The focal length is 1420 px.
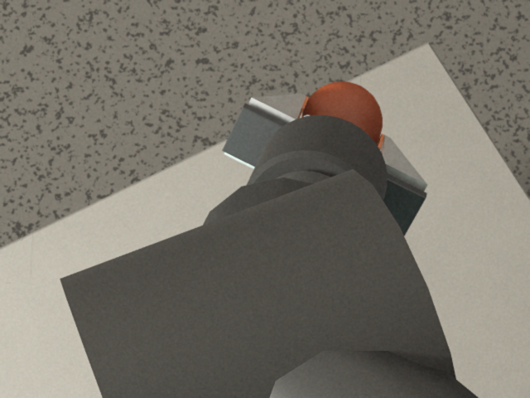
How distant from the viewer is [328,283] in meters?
0.445

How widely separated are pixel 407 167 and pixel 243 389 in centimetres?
23.5

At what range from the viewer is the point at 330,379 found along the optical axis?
17.09 inches

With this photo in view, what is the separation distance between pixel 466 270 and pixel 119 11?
2.918ft

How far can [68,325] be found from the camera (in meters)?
0.936

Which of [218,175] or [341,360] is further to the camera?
[218,175]

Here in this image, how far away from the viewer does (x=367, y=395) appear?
0.429m

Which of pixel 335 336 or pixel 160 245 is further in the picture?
pixel 160 245

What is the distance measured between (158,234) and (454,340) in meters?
0.209

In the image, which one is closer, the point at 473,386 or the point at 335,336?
the point at 335,336

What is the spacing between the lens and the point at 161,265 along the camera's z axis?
45.7 centimetres

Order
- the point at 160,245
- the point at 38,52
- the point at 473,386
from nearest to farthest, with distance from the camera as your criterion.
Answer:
the point at 160,245 → the point at 473,386 → the point at 38,52

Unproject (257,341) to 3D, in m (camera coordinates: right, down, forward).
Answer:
(-0.002, 0.044, 0.438)

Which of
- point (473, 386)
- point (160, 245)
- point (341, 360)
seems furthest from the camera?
point (473, 386)

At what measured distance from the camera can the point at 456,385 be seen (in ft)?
1.454

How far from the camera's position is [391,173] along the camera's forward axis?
0.636 meters

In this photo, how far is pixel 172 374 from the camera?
17.09 inches

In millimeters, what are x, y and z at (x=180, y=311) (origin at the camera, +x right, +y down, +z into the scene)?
(-26, 35, 442)

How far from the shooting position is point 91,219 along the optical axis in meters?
0.964

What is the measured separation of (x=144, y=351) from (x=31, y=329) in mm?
513

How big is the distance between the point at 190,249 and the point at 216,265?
0.014 metres

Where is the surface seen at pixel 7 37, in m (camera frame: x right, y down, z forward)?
(-0.311, -0.195, 1.722)

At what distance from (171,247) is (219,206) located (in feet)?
0.242
